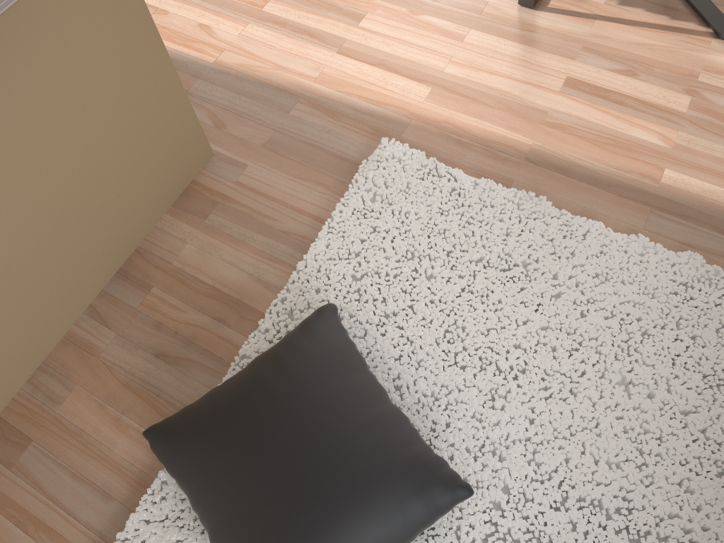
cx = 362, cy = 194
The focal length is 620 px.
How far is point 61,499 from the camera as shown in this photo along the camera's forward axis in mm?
1599

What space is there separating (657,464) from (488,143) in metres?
1.07

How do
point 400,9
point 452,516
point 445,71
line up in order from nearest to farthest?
point 452,516 < point 445,71 < point 400,9

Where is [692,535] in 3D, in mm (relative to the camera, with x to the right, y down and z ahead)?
(756, 780, 1423)

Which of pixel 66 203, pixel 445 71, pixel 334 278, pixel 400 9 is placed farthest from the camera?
pixel 400 9

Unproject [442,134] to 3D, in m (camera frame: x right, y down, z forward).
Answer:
(0.28, -0.21, 2.16)

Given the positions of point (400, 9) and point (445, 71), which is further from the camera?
point (400, 9)

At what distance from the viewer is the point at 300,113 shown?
226 centimetres

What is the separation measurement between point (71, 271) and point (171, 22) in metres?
1.24

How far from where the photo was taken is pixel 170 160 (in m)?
1.99

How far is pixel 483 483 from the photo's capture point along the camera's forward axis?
152cm

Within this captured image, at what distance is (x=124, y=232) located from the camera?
192 cm

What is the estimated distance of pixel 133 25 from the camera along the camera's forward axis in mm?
1631

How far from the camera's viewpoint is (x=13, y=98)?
1395 millimetres

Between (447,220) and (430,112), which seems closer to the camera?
(447,220)

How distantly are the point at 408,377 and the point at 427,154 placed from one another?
0.78 metres

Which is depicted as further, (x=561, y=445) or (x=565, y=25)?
(x=565, y=25)

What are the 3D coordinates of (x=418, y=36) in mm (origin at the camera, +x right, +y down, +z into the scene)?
(223, -619, 2434)

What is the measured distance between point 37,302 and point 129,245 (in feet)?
1.08

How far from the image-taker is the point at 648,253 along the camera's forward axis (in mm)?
1826

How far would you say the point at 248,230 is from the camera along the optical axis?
200cm

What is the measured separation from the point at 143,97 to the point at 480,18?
136cm

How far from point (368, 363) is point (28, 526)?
0.95m
